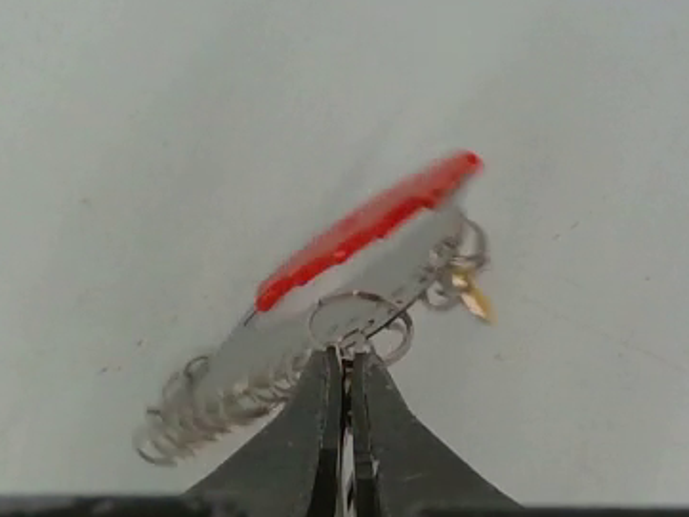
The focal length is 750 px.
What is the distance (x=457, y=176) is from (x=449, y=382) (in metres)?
0.09

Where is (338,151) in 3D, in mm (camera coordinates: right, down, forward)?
(-2, -44, 314)

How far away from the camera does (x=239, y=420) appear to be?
0.903 ft

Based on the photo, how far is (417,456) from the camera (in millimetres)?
91

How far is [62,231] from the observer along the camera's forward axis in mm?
290

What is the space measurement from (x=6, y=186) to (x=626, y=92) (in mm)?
268

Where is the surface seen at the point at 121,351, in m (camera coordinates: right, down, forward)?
(-0.084, 0.035, 0.282)

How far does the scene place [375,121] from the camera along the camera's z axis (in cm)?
32.0

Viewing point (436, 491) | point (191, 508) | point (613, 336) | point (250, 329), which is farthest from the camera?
point (613, 336)

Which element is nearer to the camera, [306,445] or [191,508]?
[191,508]

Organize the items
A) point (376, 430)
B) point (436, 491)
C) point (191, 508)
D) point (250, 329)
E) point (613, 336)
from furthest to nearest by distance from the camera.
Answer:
point (613, 336) → point (250, 329) → point (376, 430) → point (436, 491) → point (191, 508)

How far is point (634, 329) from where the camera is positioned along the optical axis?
311 millimetres

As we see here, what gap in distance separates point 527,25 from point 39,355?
0.824 feet

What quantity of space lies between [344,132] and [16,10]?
0.14 metres

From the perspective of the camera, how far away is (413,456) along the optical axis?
0.09 metres

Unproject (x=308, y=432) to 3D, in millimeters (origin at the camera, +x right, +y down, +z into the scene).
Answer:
(-5, 23, 100)

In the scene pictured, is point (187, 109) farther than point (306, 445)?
Yes

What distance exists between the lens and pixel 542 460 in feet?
0.96

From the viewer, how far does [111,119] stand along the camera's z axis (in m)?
0.30

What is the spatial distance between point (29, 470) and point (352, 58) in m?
0.21

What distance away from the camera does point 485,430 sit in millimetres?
292

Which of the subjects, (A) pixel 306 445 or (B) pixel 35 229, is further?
(B) pixel 35 229

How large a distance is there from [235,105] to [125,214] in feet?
0.21
